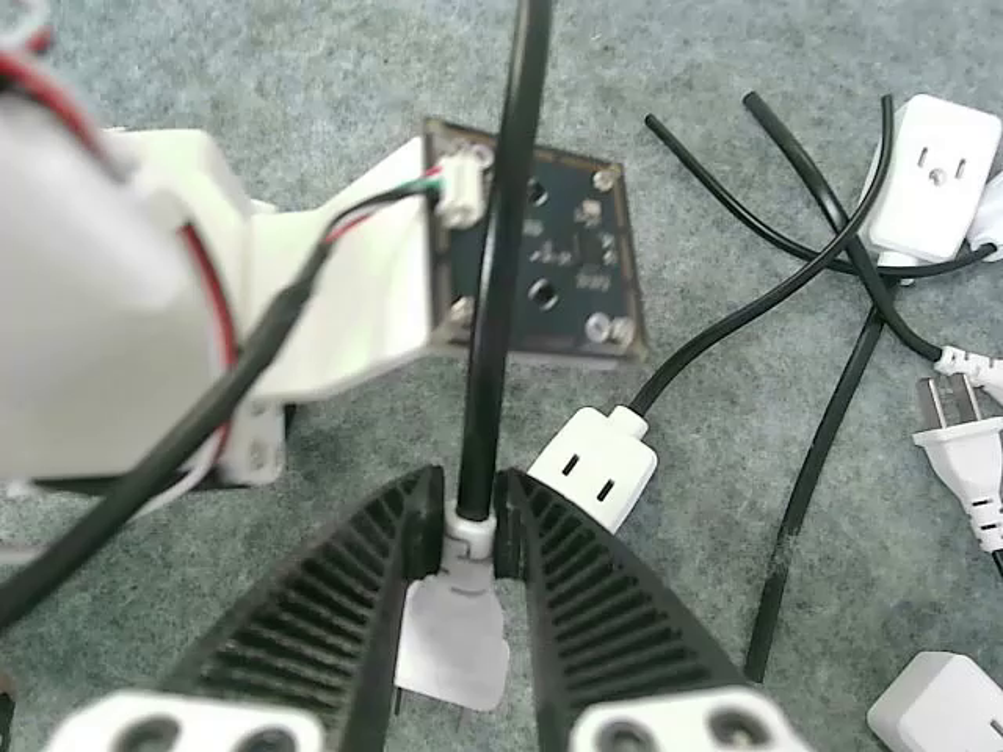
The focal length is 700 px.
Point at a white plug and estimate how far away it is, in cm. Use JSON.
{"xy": [917, 223], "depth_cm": 22.3}
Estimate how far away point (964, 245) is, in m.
0.230
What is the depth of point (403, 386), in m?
0.225
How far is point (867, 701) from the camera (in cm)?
20.5
